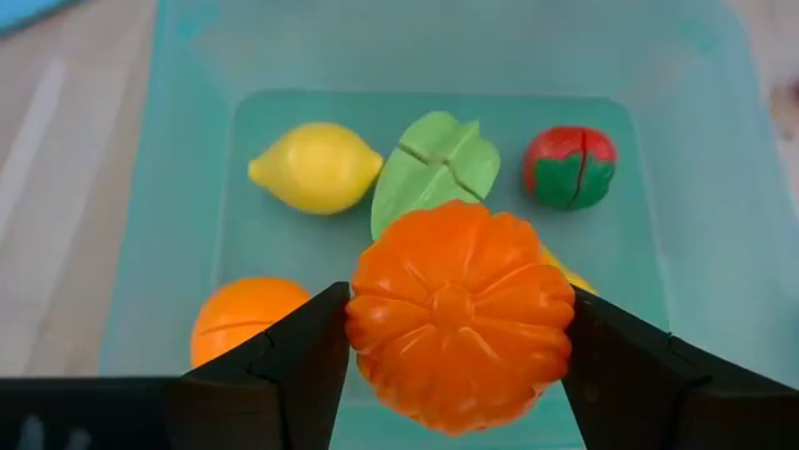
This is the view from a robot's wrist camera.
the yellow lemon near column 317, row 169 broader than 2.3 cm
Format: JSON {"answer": true}
